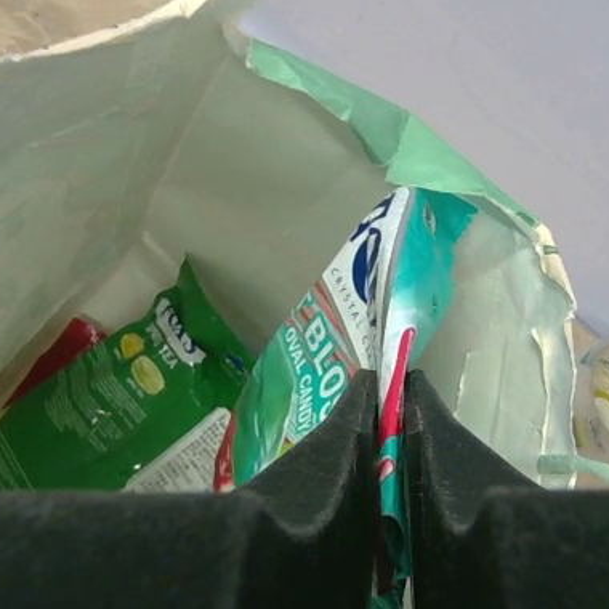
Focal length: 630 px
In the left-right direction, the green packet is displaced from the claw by 123 millimetres left.
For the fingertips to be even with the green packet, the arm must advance 68 millimetres.
